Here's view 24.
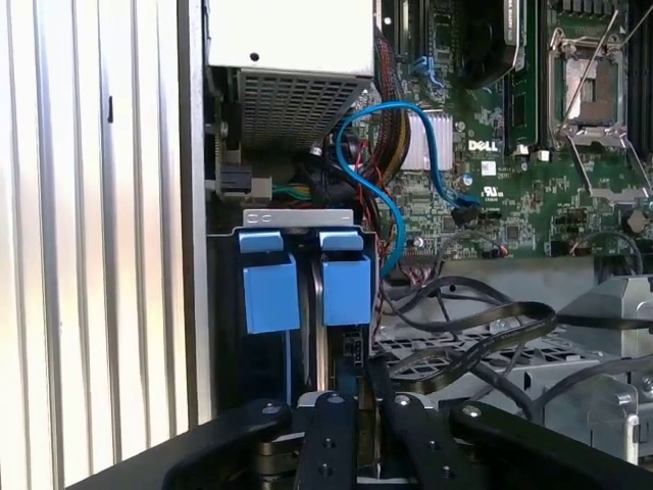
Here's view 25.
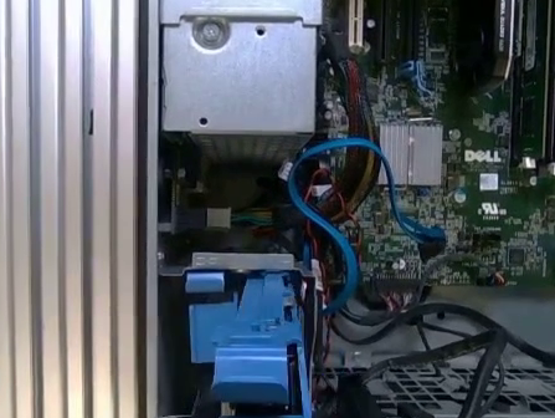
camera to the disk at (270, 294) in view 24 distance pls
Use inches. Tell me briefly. Close to 6.2in.
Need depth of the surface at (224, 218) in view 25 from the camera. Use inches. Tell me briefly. Depth: 10.4in.
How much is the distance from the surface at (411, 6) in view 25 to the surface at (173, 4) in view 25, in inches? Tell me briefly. Somewhere around 8.4in.
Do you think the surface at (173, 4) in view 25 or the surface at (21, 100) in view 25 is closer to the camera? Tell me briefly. The surface at (173, 4) in view 25, it seems.
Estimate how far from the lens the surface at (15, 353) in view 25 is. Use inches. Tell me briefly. Close to 13.6in.
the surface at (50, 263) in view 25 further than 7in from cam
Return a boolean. true
